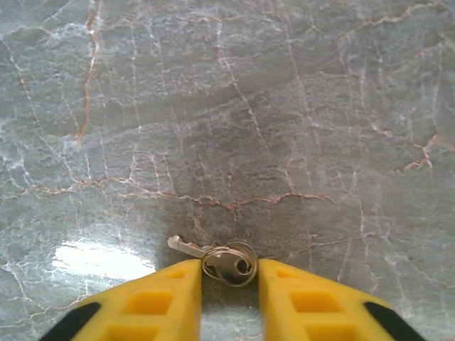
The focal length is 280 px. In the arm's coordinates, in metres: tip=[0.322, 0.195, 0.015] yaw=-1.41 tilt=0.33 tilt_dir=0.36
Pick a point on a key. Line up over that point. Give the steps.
Key: at (226, 262)
Going straight down, the gripper lands at: (231, 272)
Error right in the picture ≈ -0.002 m
Error up in the picture ≈ 0.004 m
Picture right, in the arm's axes = (cos(yaw), sin(yaw)) = (cos(-1.41), sin(-1.41)) = (0.160, -0.987)
Picture up, in the arm's axes = (-sin(yaw), cos(yaw)) = (0.987, 0.160)
Move = error right × picture right + error up × picture up = -0.002 × (0.160, -0.987) + 0.004 × (0.987, 0.160) = (0.004, 0.003) m
Target = tip + move = (0.322, 0.195) + (0.004, 0.003) = (0.326, 0.198) m
Distance to move = √(0.004² + 0.003²) = 0.005 m
Lined up before the move (within 0.02 m)? 0.005 < 0.02, so yes
